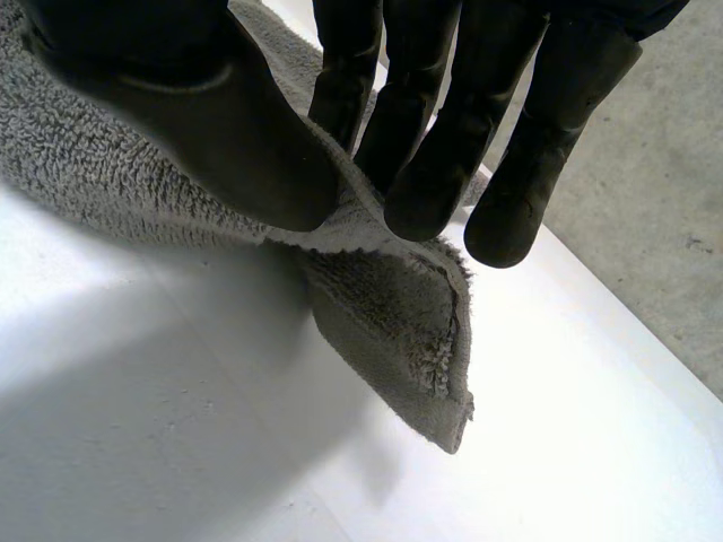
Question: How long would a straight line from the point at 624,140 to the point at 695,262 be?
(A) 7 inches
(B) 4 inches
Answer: (A) 7 inches

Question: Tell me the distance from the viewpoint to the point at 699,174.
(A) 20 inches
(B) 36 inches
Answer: (A) 20 inches

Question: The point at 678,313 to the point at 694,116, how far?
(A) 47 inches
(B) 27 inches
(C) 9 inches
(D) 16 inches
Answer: (C) 9 inches

